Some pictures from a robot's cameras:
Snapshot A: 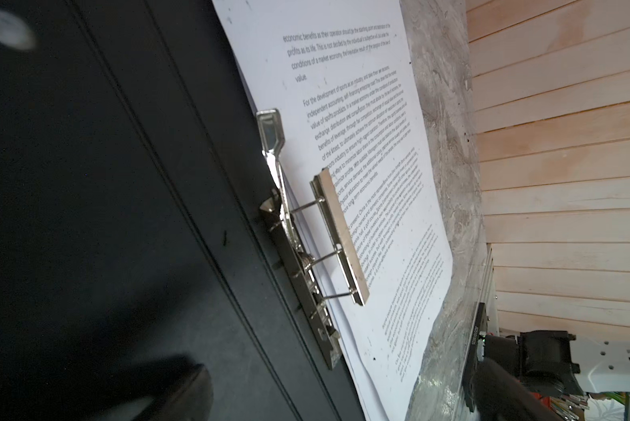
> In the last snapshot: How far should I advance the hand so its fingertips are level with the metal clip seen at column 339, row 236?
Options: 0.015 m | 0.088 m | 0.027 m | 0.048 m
0.048 m
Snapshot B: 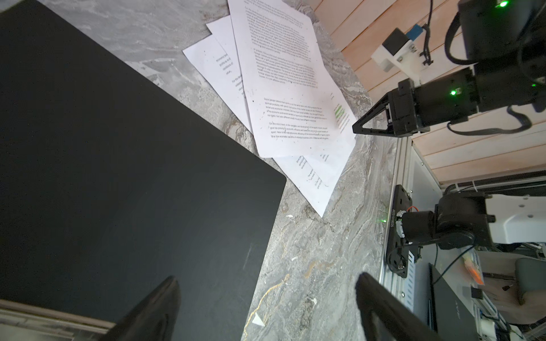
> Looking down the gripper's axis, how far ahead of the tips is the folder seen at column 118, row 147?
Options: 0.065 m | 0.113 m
0.113 m
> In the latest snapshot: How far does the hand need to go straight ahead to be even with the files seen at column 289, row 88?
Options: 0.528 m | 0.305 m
0.305 m
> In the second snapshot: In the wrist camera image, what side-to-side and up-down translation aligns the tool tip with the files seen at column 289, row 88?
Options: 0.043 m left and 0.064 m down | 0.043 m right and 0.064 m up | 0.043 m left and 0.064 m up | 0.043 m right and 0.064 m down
0.043 m right and 0.064 m up
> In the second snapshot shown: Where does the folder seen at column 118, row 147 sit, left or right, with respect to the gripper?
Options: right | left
left
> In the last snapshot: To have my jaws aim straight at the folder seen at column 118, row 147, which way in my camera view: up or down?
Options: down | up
up
